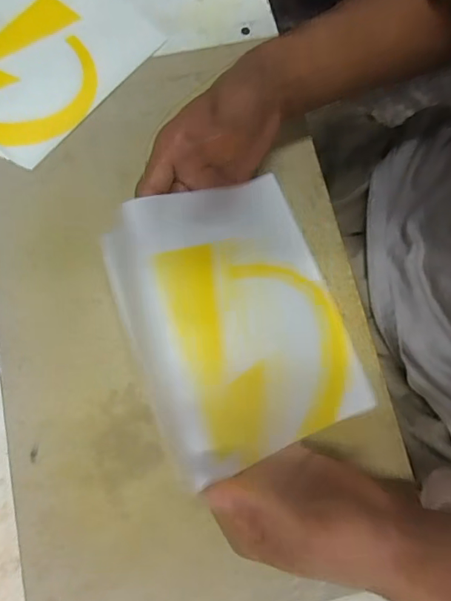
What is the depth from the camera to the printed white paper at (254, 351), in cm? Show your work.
Opposite edges: (149, 196), (271, 455)
Physical size across the line of sight ≈ 18.3 cm
Size in pixels = sqrt((271 - 149)^2 + (455 - 196)^2) = 286 px
Focal length ≈ 450 px
Depth = focal length * physical size / size in pixels = 450 * 18.3 / 286 = 28.8 cm
